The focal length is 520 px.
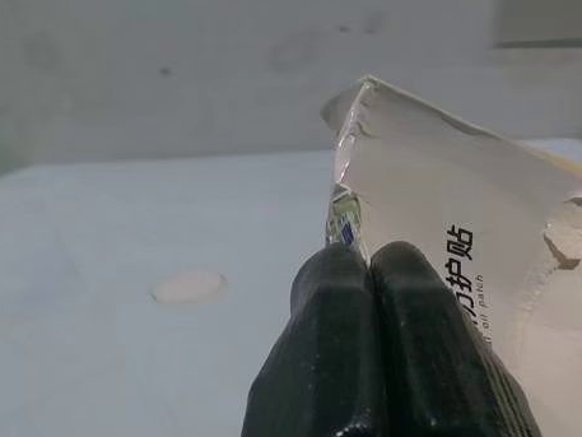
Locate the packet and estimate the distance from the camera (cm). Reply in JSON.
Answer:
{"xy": [522, 305], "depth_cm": 12.5}

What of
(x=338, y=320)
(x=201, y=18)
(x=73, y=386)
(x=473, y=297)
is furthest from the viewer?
(x=201, y=18)

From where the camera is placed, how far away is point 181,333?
0.288 metres

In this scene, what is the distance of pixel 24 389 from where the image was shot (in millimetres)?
250

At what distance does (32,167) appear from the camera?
0.909 m

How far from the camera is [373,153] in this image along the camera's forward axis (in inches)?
4.94

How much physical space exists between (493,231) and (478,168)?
18mm

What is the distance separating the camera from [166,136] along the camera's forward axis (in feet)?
2.890

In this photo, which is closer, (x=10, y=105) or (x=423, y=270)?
(x=423, y=270)

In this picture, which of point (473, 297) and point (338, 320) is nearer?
point (338, 320)

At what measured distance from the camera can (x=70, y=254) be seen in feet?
1.405

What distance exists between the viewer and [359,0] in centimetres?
81.4

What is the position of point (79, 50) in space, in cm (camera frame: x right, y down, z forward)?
(-34.1, -27.1, 86.1)

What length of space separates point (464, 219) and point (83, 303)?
0.913 feet

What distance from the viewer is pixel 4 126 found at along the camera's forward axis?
90.6cm

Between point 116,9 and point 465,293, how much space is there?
0.865 metres

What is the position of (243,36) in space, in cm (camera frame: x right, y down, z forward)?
(-7.4, -28.9, 83.4)

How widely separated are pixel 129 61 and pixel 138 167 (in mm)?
173
